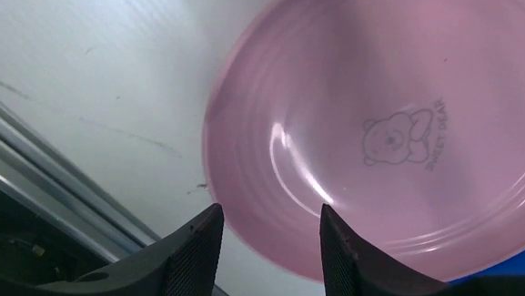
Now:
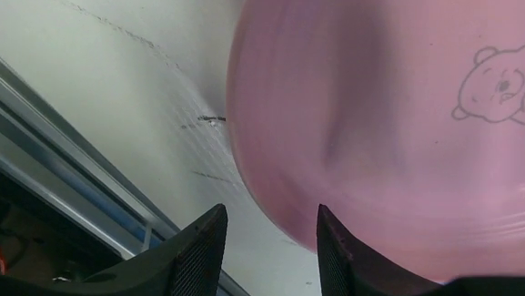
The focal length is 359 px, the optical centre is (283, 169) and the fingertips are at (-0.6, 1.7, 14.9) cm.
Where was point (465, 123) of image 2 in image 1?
[375, 167]
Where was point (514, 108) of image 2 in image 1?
[405, 153]
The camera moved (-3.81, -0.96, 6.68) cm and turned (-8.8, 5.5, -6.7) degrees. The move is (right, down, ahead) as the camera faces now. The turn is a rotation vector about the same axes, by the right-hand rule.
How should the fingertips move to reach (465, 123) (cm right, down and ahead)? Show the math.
In image 1: (375, 167)
Lens distortion: small
With the camera's turn undone = (375, 167) rotated by (8.8, -5.5, 6.7) degrees = (343, 121)
Disparity in x = 343 - 465 = -122 px
Pixels from centre = 343 - 283 = 60 px
Depth = (focal length · move right - pixels from centre · move ahead) / disparity = (359 · (-3.81) - 60 · 6.68) / (-122) = (-1367.79 - 400.8) / (-122) = -1768.59 / (-122) = 14.5 cm
Right of the camera = (x - centre x) · depth / focal length = (465 - 283) · 14.5 / 359 = 7.4 cm
Down from the camera = (y - centre y) · depth / focal length = (123 - 169) · 14.5 / 359 = -1.9 cm
Offset = (right, down, depth) - fingertips = (7.4, -1.9, 14.5) - (-0.6, 1.7, 14.9) = (8.0, -3.6, -0.4) cm
Between the fingers? no
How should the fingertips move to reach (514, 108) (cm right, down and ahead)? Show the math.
In image 1: (405, 153)
Lens distortion: small
With the camera's turn undone = (405, 153) rotated by (8.8, -5.5, 6.7) degrees = (373, 111)
Disparity in x = 373 - 514 = -141 px
Pixels from centre = 373 - 283 = 90 px
Depth = (focal length · move right - pixels from centre · move ahead) / disparity = (359 · (-3.81) - 90 · 6.68) / (-141) = (-1367.79 - 601.2) / (-141) = -1968.99 / (-141) = 14.0 cm
Right of the camera = (x - centre x) · depth / focal length = (514 - 283) · 14.0 / 359 = 9.0 cm
Down from the camera = (y - centre y) · depth / focal length = (108 - 169) · 14.0 / 359 = -2.4 cm
Offset = (right, down, depth) - fingertips = (9.0, -2.4, 14.0) - (-0.6, 1.7, 14.9) = (9.6, -4.1, -0.9) cm
Between the fingers? no
